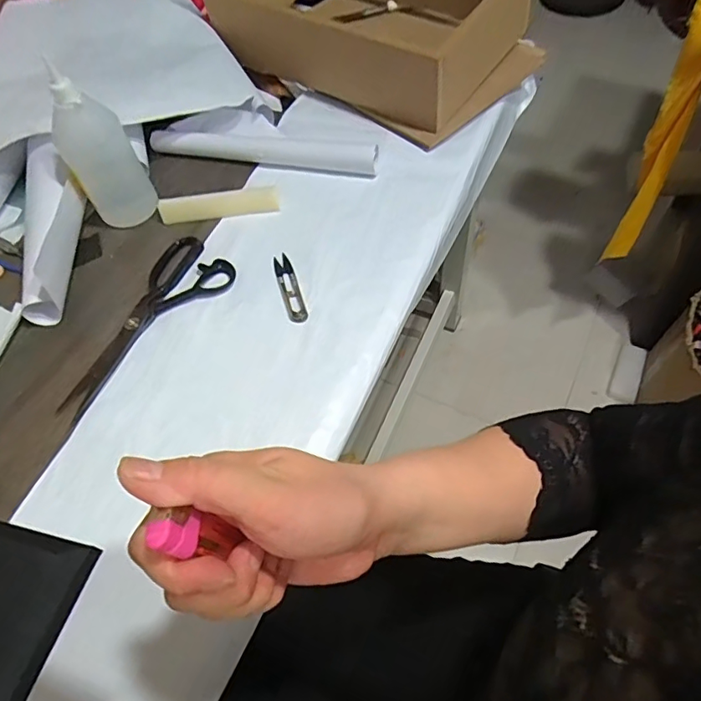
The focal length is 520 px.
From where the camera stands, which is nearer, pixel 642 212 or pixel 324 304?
pixel 324 304

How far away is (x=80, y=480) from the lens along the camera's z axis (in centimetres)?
47.4

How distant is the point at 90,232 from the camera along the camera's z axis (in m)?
0.668

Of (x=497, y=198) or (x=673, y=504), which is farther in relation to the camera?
(x=497, y=198)

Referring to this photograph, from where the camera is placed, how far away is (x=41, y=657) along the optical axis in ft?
0.544

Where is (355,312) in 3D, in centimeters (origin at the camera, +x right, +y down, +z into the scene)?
(0.6, -4.2, 58.1)

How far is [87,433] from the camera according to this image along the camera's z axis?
0.500m

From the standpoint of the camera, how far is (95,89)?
692mm

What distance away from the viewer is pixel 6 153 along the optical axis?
26.20 inches

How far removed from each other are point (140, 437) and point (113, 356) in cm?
10.2

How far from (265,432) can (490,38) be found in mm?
709

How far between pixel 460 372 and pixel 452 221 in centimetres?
71.6

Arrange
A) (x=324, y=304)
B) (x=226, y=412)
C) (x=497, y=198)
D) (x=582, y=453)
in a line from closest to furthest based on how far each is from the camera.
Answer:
(x=582, y=453) < (x=226, y=412) < (x=324, y=304) < (x=497, y=198)

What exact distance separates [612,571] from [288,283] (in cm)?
42.6

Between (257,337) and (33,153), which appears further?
(33,153)

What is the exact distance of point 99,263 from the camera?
0.629m

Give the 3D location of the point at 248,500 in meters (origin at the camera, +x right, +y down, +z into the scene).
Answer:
(-0.041, 0.061, 0.211)

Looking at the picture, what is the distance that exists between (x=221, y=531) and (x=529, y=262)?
1429 mm

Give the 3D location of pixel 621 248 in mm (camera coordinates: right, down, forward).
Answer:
(552, -209, 1060)

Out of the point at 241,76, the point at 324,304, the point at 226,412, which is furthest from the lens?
the point at 241,76

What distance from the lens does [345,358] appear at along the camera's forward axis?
54.3 centimetres

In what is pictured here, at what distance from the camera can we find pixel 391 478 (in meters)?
0.259

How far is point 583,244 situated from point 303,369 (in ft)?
4.394
